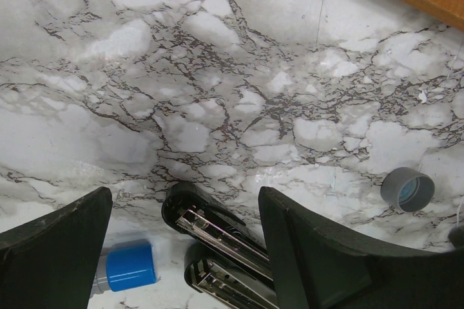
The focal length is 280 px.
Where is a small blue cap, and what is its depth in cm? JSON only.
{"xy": [129, 261], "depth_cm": 18.9}
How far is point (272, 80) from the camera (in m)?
0.184
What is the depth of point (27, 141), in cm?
17.5
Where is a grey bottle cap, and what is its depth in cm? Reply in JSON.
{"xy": [408, 186], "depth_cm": 22.3}
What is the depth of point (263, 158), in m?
0.200
